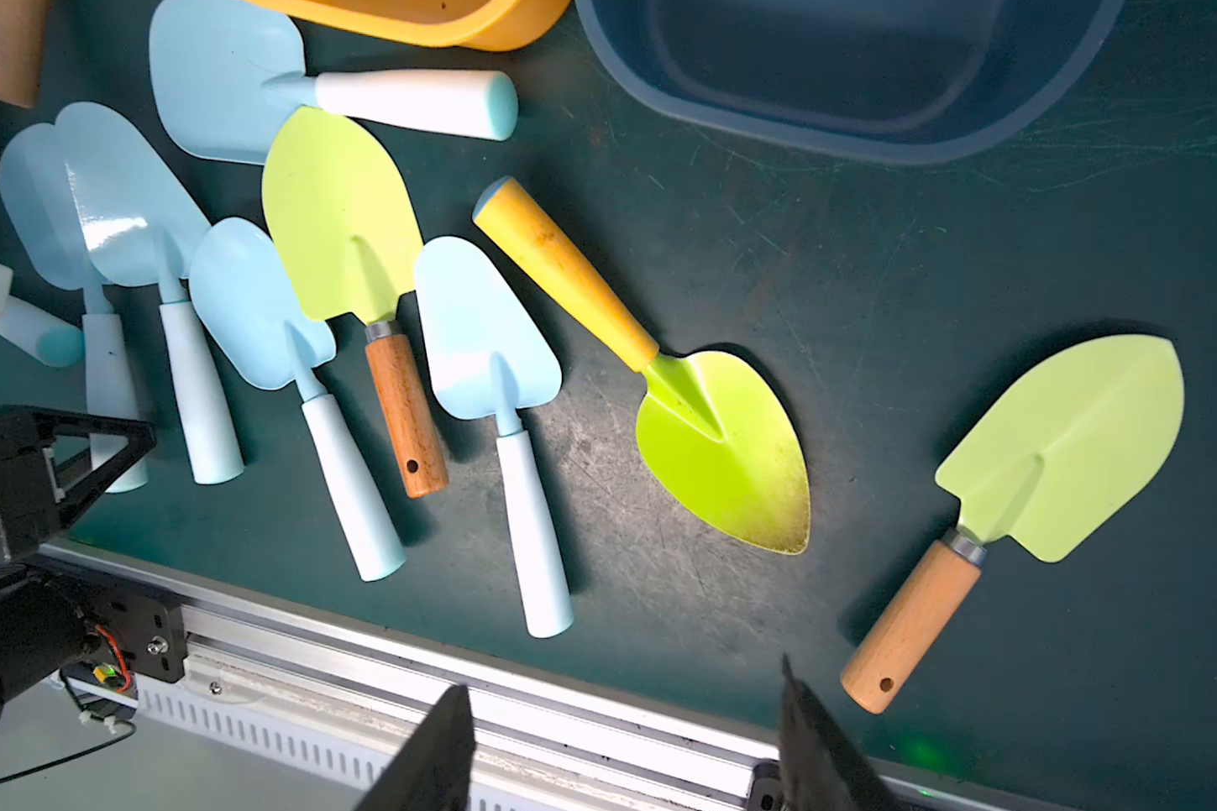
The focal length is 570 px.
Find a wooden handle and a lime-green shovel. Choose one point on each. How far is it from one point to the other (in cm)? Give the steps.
Wooden handle: at (930, 596), depth ≈ 26.2 cm
Lime-green shovel: at (1070, 442), depth ≈ 24.7 cm
Gap in the image plane ≈ 8.6 cm
Depth gap = 26.2 - 24.7 = 1.5 cm
Total distance = √(gap in the image plane² + depth gap²) = √(8.6² + 1.5²) = 8.7 cm
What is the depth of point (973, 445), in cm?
25.3
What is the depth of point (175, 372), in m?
0.328
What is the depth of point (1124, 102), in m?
0.214
